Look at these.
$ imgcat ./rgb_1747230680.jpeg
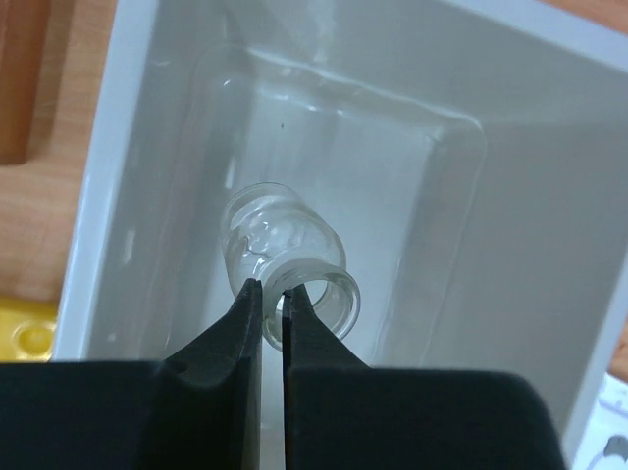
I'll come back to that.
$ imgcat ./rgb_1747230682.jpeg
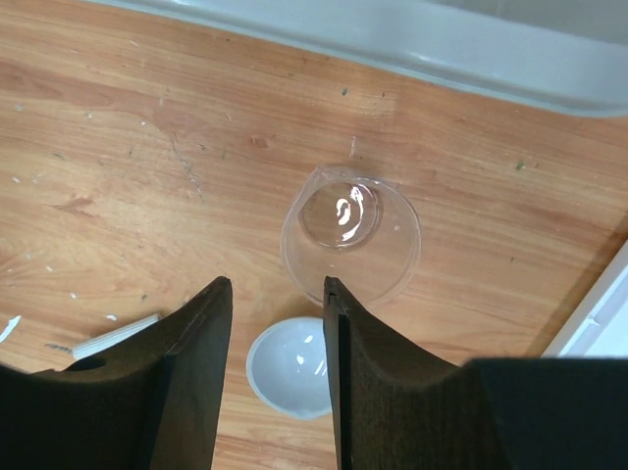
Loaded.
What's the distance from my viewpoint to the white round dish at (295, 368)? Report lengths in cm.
24.5 centimetres
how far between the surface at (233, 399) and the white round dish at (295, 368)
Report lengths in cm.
5.6 centimetres
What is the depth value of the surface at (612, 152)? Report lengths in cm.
23.3 centimetres
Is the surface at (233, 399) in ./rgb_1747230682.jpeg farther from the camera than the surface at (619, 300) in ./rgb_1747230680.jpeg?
yes
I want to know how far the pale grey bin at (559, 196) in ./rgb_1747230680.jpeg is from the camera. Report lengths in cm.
20.7 centimetres
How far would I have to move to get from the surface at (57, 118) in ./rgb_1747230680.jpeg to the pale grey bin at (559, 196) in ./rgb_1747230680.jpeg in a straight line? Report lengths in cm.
27.6 centimetres
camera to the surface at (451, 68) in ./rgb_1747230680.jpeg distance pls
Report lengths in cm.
19.6 centimetres
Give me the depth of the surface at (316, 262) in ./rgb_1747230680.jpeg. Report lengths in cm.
15.7 centimetres
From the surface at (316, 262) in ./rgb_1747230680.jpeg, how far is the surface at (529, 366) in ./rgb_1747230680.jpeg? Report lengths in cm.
12.5 centimetres
